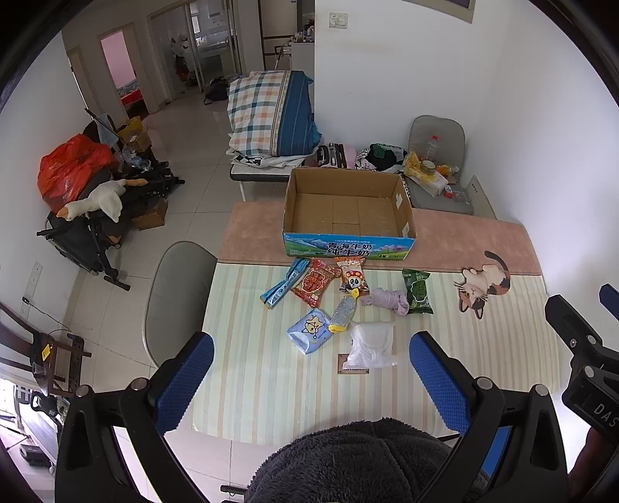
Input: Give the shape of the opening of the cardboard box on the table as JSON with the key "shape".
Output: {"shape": "rectangular"}
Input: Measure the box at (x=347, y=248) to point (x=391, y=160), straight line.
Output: roughly 98.6 cm
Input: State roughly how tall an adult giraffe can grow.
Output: An adult giraffe can grow to about 5.5 metres tall.
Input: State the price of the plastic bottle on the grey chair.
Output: The photo doesn't show what the bottle cost, so I can't tell.
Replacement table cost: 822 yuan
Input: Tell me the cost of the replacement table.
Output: 822 yuan
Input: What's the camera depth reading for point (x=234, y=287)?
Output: roughly 60.5 cm
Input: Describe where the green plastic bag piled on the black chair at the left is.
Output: The plastic bag on the black chair at the left is red, not green.
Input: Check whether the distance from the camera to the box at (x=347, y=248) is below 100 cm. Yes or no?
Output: yes
